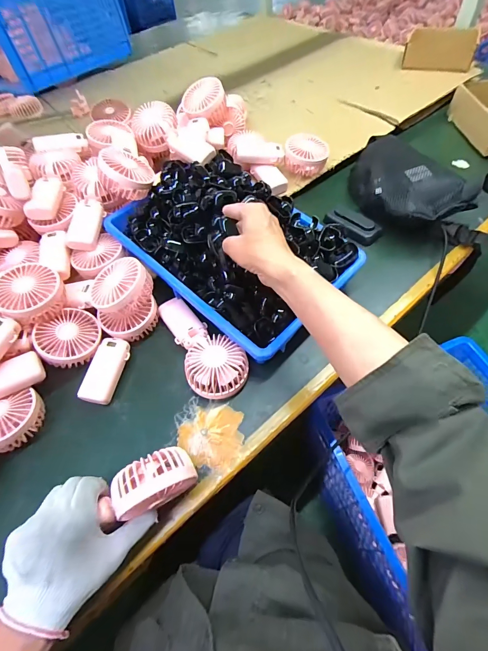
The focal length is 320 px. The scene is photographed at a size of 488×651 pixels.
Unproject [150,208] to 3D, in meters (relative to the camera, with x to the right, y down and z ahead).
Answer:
(-0.151, -0.187, 0.514)

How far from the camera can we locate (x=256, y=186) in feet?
1.772

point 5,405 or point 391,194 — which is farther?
point 391,194

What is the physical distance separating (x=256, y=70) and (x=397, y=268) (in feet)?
2.603

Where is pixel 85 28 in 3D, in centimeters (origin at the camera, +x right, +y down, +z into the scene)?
(-49.5, -92.5, 99.6)

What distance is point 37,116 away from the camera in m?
0.912

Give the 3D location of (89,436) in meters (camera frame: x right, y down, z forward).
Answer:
(-0.216, 0.155, 0.446)

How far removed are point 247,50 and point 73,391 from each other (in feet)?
3.862

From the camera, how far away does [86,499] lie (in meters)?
0.322

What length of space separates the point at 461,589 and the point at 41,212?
25.38 inches

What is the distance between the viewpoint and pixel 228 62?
1.008 meters

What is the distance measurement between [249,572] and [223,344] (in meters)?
0.272

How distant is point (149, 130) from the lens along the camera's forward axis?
0.593 m

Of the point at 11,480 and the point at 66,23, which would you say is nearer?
the point at 11,480

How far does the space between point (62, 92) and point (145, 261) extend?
96.5 centimetres

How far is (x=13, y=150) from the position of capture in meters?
0.558

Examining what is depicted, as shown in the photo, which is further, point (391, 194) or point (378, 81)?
point (378, 81)

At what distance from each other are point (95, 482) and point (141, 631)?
204mm

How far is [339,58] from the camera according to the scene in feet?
2.990

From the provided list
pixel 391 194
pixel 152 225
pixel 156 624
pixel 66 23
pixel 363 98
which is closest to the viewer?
pixel 156 624

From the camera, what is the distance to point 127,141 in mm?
626

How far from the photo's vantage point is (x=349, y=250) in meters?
0.487

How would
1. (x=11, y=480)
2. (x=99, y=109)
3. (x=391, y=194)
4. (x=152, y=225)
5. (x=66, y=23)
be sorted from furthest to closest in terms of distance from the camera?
(x=66, y=23) → (x=99, y=109) → (x=391, y=194) → (x=152, y=225) → (x=11, y=480)
